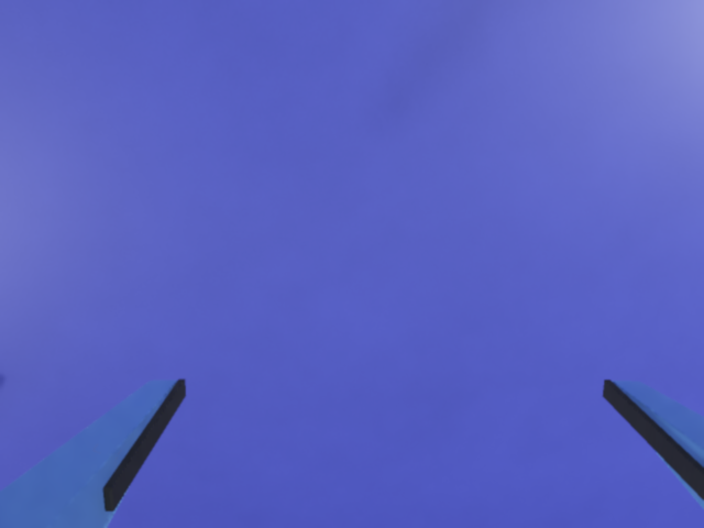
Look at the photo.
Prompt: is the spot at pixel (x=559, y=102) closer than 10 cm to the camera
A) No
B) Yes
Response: A

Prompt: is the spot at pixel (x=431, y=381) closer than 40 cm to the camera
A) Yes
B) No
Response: A

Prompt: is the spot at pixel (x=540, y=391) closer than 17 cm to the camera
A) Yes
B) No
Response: B

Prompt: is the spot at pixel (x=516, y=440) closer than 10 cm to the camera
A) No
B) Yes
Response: A

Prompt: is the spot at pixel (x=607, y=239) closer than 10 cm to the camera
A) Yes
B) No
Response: B

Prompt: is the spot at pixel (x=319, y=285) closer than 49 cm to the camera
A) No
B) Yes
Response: B

